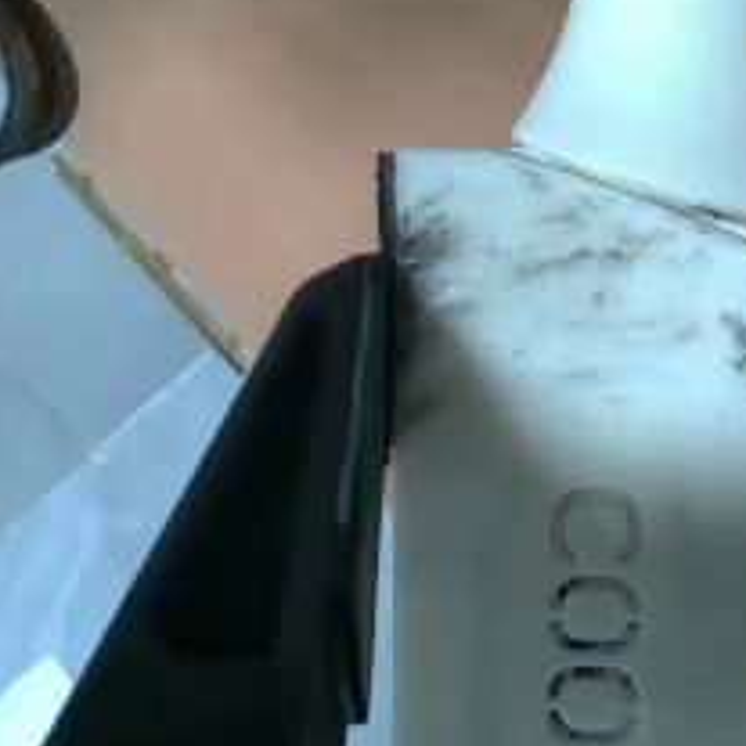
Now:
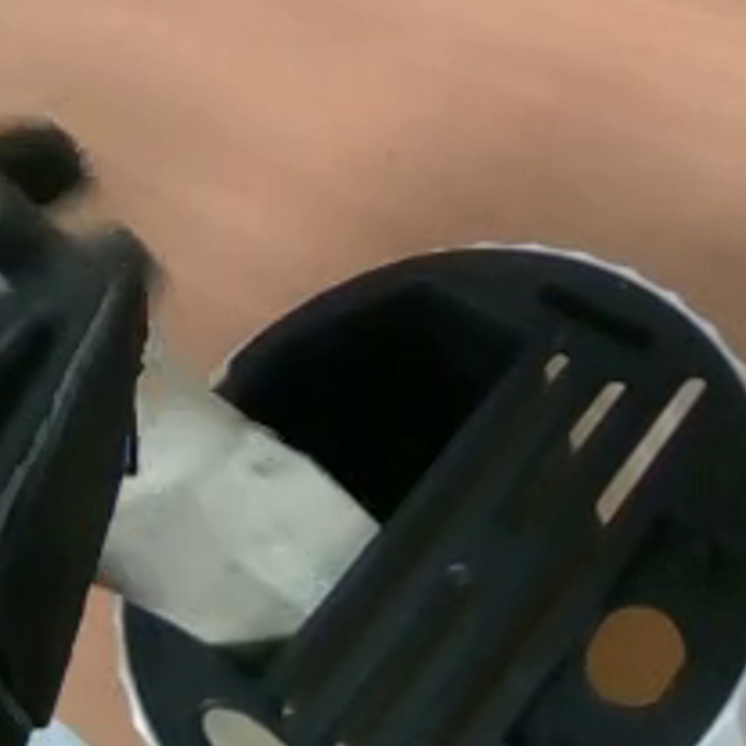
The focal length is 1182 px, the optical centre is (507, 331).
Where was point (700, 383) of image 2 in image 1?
out of view
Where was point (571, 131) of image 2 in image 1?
out of view
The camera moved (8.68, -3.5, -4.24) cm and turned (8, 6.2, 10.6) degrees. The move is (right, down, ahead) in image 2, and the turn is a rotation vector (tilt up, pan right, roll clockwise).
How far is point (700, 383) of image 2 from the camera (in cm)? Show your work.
Same point in image 1: out of view, so can't triangulate
Depth ≈ 26.0 cm
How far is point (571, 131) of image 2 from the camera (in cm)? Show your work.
Same point in image 1: out of view, so can't triangulate
Depth ≈ 60.6 cm
